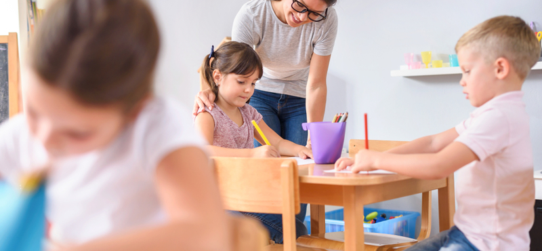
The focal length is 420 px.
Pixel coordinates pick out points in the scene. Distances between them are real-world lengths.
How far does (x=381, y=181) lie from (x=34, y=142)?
651 mm

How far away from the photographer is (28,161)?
50 cm

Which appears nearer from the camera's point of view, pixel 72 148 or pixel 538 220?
pixel 72 148

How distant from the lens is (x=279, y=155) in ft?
4.30

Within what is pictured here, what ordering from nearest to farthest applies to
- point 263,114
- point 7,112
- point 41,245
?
point 41,245 < point 263,114 < point 7,112

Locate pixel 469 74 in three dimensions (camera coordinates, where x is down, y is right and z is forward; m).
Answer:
(-0.12, 0.45, 0.97)

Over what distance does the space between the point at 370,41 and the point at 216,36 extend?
1.11m

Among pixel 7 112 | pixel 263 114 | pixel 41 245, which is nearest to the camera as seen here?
pixel 41 245

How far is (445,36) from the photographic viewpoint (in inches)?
92.0

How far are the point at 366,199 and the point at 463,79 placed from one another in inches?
14.5

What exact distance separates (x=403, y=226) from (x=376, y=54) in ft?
3.31

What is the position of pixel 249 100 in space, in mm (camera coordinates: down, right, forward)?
(-108, -93, 1845)

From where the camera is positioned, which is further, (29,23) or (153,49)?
(29,23)

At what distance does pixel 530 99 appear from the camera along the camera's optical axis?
2184 millimetres

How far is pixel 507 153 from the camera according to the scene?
2.97 feet

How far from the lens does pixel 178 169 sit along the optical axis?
37 cm

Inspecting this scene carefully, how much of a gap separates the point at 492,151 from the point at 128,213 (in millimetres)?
750

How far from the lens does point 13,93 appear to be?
7.21ft

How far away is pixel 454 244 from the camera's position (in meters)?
0.93

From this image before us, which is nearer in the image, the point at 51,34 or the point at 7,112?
the point at 51,34

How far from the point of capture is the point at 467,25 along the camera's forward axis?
2297 millimetres

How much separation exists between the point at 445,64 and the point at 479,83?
1.50m

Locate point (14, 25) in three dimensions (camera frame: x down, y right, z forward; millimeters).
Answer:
(-555, -1424, 2352)
